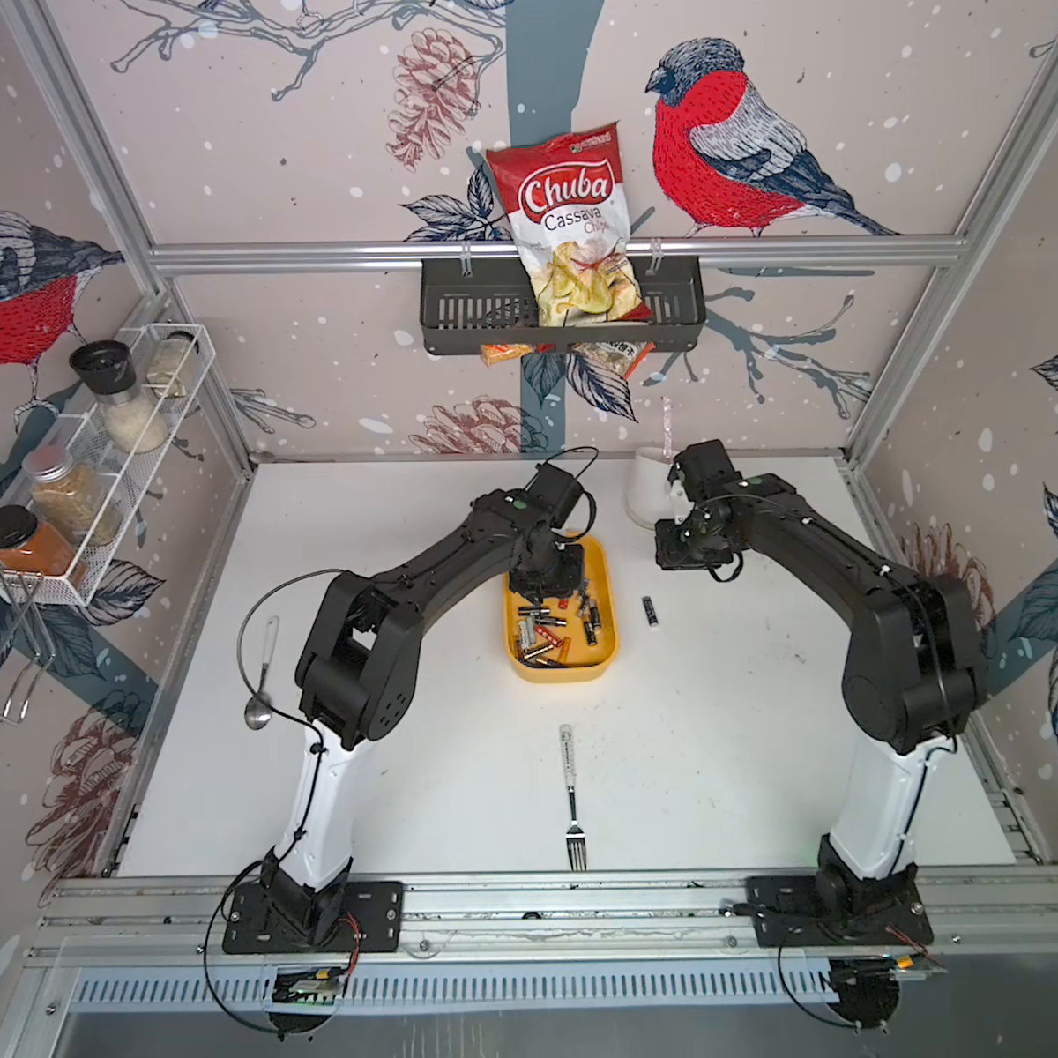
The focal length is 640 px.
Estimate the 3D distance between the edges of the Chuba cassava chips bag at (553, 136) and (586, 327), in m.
0.25
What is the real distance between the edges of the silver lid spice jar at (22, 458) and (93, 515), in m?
0.08
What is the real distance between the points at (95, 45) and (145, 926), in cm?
104.5
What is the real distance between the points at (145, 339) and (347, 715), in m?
0.67
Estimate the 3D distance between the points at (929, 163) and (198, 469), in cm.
123.2
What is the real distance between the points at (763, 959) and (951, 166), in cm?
104.7
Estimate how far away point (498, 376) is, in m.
1.17
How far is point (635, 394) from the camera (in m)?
1.21
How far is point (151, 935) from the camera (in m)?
0.74
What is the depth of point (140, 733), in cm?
94.3
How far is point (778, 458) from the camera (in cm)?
125.0
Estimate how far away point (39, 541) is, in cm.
61.6
